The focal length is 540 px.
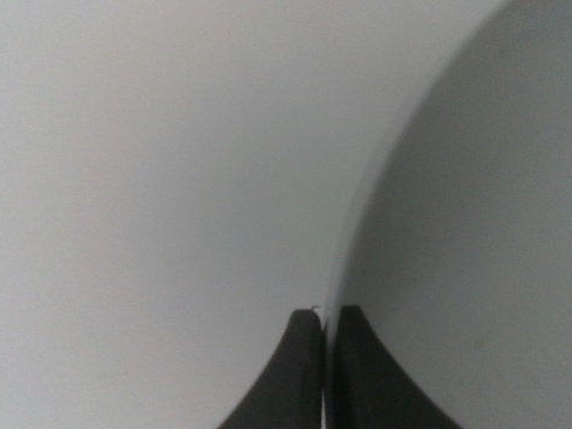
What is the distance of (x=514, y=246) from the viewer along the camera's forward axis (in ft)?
0.453

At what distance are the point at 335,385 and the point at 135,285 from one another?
10.5cm

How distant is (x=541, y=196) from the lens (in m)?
0.138

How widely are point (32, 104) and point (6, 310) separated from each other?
0.070 metres

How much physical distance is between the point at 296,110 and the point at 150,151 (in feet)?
0.165

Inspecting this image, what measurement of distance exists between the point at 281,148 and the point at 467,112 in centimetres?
6.7

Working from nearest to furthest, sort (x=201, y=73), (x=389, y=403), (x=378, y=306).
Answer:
(x=389, y=403) → (x=378, y=306) → (x=201, y=73)

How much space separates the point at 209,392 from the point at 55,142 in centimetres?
10.2

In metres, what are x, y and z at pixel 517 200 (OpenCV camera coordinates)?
(0.059, -0.004, 0.136)

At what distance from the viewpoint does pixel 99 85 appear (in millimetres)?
178

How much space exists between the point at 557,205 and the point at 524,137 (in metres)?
0.020

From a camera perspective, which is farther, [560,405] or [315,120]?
[315,120]

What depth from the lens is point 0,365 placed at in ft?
0.629

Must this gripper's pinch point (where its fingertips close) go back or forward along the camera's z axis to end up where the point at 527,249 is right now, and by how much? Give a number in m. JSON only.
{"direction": "forward", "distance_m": 0.020}

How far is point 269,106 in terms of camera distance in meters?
0.181

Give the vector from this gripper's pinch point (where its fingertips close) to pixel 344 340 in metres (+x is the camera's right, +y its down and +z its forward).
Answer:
(0.002, -0.007, -0.018)

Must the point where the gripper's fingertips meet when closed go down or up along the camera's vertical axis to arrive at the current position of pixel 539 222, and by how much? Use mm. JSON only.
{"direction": "up", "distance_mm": 29}

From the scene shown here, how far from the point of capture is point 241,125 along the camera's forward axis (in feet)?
0.595

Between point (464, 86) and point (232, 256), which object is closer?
point (464, 86)

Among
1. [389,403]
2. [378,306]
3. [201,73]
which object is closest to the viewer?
[389,403]

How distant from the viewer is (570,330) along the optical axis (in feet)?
0.477

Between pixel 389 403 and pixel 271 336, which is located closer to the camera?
pixel 389 403

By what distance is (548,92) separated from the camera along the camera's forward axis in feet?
0.448

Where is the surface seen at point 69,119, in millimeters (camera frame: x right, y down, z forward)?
(-70, -31, 179)

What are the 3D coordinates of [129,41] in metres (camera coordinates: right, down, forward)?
(-0.050, -0.055, 0.175)

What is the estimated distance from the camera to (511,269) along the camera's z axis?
0.455 feet

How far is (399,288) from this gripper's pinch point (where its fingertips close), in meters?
0.028
